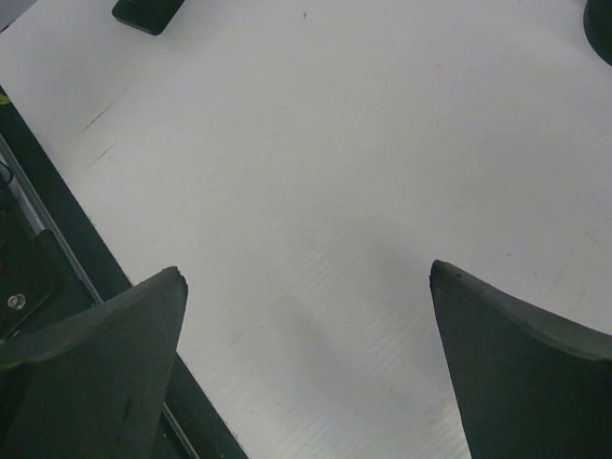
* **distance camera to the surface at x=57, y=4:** 48.4 centimetres.
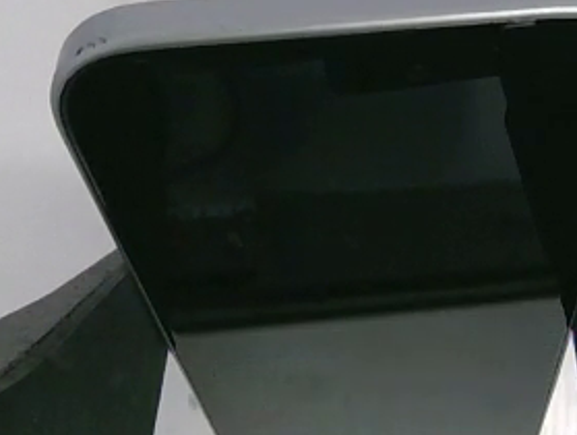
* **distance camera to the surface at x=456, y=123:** 9.5 centimetres.
